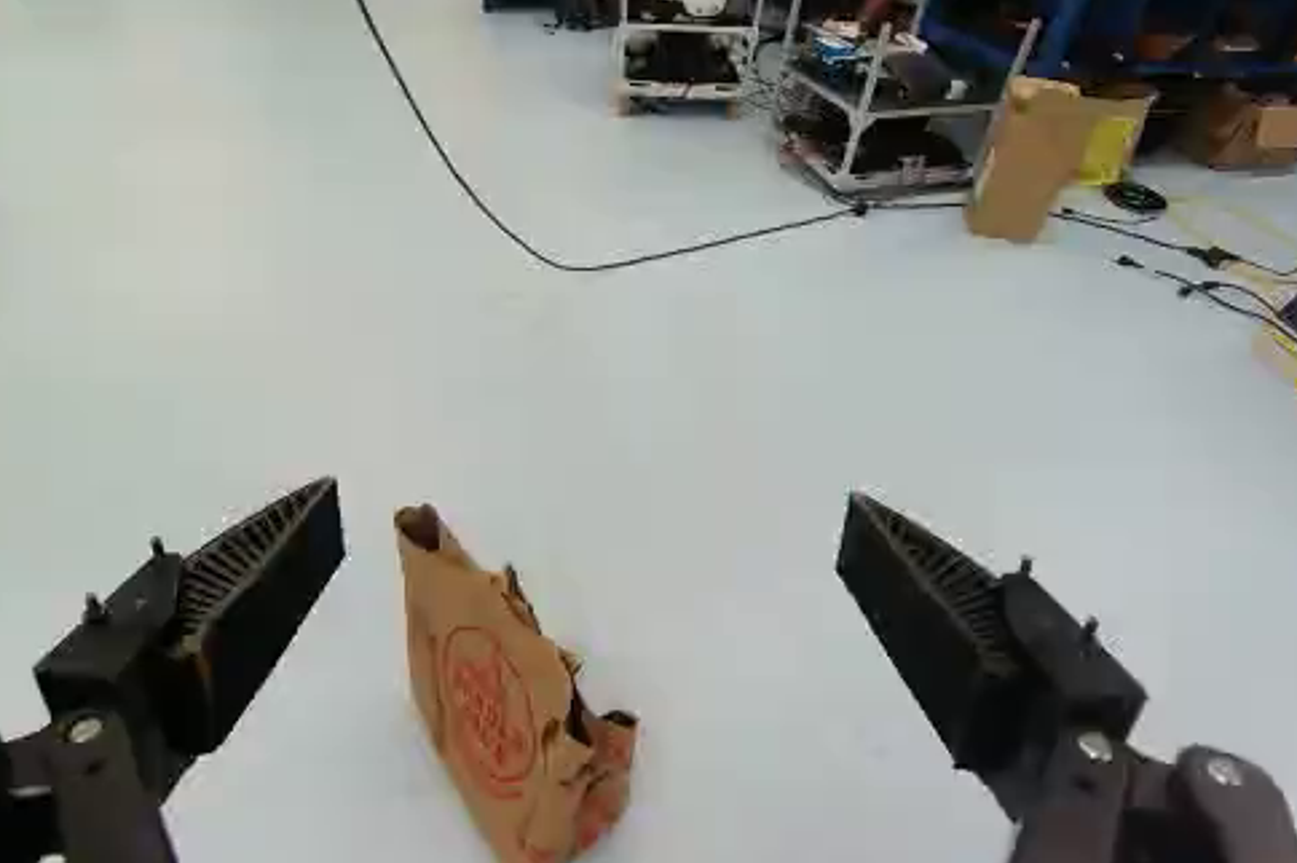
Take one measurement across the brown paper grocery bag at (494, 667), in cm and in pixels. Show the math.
Real size ≈ 47.7 cm
Edges: (405, 508), (593, 842)
Size in pixels = sqrt((593 - 405)^2 + (842 - 508)^2) = 383 px
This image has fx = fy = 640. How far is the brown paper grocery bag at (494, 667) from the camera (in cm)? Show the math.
Depth = focal length * real size / size in pixels = 640 * 47.7 / 383 = 79.7 cm
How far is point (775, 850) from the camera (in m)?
0.834
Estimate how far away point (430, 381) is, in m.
1.512
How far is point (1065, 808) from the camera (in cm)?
9.4
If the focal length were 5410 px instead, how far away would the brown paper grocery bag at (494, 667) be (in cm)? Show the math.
Depth = focal length * real size / size in pixels = 5410 * 47.7 / 383 = 673.8 cm
